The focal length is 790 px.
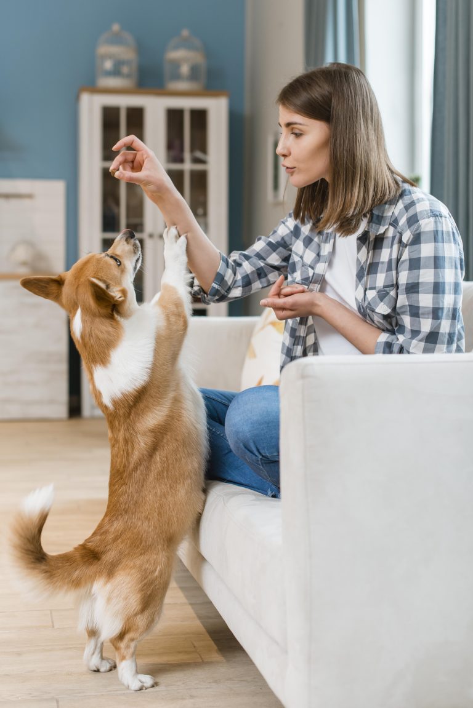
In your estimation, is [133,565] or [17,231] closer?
[133,565]

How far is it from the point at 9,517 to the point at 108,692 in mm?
1147

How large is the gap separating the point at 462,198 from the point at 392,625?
1.60 metres

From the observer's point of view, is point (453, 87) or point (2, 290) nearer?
point (453, 87)

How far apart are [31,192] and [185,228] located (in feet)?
11.4

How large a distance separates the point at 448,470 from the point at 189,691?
0.64 meters

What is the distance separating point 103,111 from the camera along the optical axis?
4.47m

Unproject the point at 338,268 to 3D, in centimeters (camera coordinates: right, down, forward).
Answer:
(20, -17, 154)

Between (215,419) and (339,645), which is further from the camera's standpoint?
(215,419)

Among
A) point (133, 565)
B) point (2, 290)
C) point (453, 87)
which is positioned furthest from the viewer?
point (2, 290)

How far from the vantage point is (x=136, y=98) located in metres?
4.49

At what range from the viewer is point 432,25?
10.0 feet

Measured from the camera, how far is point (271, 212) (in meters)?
4.52

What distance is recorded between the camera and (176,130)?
15.0 feet

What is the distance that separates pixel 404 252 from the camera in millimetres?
1336

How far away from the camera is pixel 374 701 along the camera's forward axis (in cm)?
102

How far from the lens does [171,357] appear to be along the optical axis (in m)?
1.48

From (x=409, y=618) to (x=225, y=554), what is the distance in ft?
1.20

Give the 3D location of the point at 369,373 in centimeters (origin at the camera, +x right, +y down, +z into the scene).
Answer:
(17, 2, 101)

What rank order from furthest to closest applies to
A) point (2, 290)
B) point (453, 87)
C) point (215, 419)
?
point (2, 290) > point (453, 87) > point (215, 419)

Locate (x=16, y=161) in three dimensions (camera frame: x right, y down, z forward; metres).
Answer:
(-1.34, -1.17, 4.78)

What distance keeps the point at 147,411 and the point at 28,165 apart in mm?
3759

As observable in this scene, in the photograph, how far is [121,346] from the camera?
142cm
